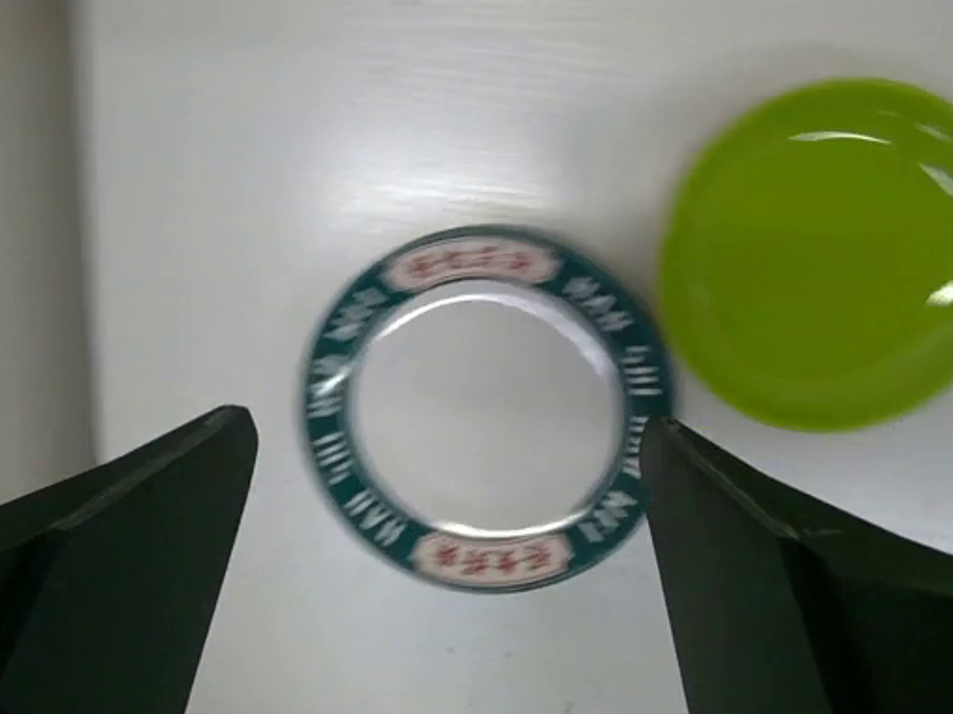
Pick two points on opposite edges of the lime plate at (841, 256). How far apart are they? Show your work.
True size ≈ 15.0 cm
Edge pixels: (840, 81), (840, 429)
Apparent size = 429 - 81 = 348 px
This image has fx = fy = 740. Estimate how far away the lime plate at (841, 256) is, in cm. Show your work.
Distance from the camera = focal length × true size / apparent size = 740 × 15.0 / 348 = 31.9 cm
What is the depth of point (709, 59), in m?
0.327
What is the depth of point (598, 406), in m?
0.365
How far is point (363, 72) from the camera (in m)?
0.350
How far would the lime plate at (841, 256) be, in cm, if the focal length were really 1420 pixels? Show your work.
Distance from the camera = focal length × true size / apparent size = 1420 × 15.0 / 348 = 61.2 cm
